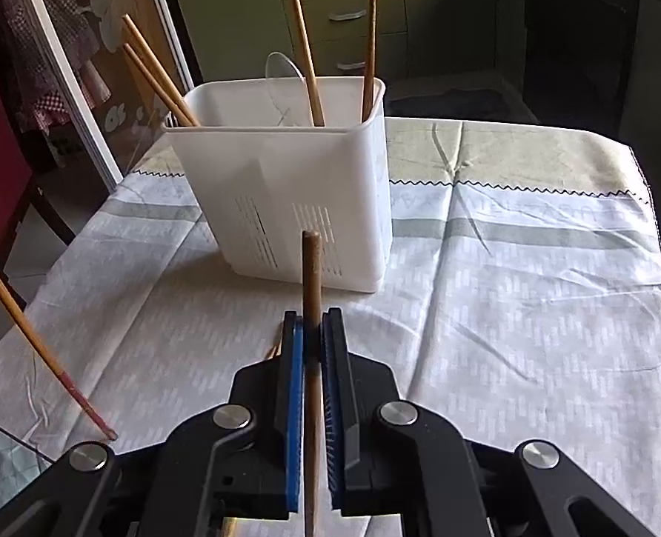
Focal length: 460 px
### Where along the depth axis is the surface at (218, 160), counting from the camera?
283 mm

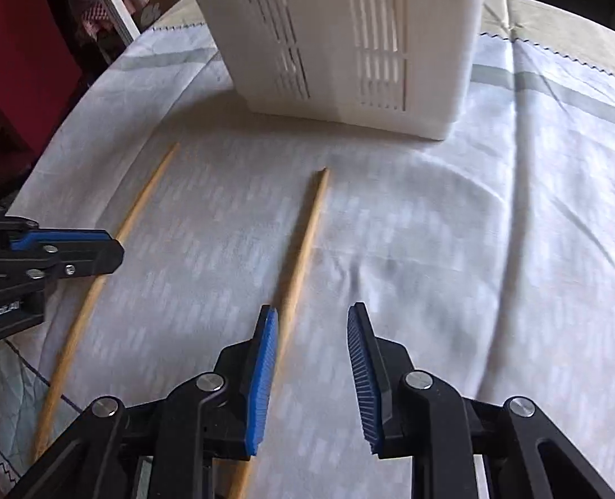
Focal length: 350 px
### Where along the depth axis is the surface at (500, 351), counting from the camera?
130 mm

